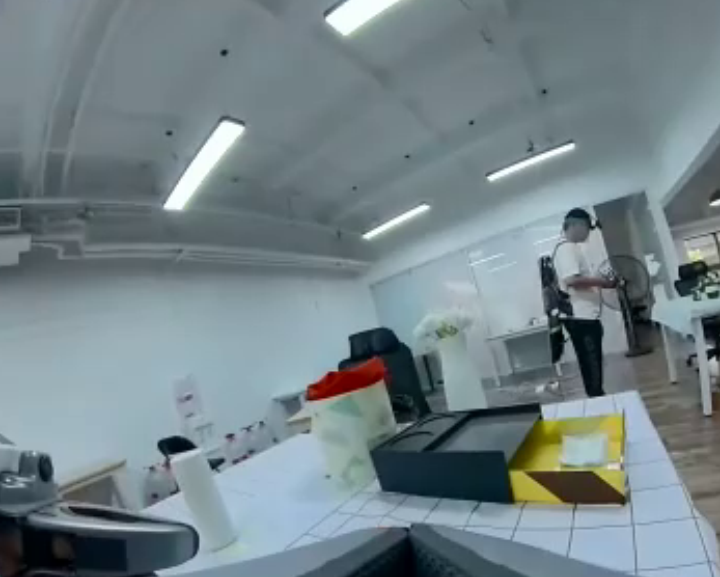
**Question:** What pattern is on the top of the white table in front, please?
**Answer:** A grid of dark lines

**Question:** Roughly how much farther back than the container @ column 569, row 461 is the point at column 486, row 162, in meters?
**Answer:** Approx. 4.58 m.

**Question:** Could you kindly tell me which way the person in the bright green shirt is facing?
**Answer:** The person's shirt is white rather than bright green, and they are facing to the right.

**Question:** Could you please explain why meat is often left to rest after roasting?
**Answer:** Resting lets the juices settle back through the meat so that it stays moist when sliced.

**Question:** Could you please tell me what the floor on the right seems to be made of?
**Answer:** The floor seems to be made of wood or a wood-look material.

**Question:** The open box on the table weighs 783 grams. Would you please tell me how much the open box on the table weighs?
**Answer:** The open box weighs 783 grams.

**Question:** how far away is the point at column 360, row 202 from the camera in this shot
Measure in meters.
**Answer:** Approx. 5.58 m.

